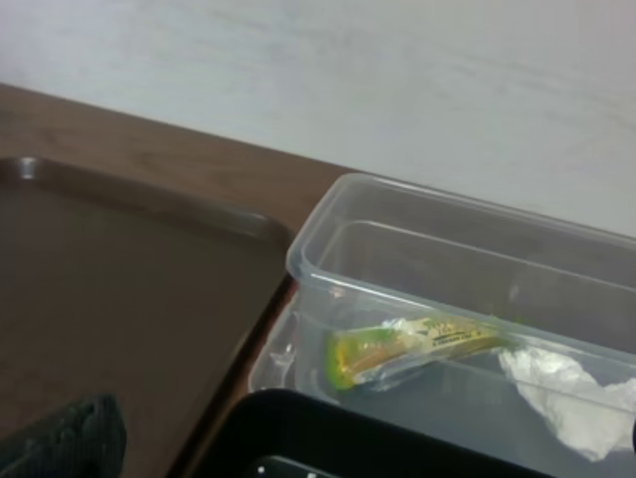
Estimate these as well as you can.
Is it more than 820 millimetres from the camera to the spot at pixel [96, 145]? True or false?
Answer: False.
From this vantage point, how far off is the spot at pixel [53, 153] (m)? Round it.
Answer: 0.55 metres.
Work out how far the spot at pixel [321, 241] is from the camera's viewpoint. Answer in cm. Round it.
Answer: 30 centimetres.
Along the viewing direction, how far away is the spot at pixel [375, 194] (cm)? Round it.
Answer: 35 centimetres.
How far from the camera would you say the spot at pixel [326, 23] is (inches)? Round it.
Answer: 22 inches.
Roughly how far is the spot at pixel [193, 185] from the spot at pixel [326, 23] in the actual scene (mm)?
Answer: 222 millimetres.
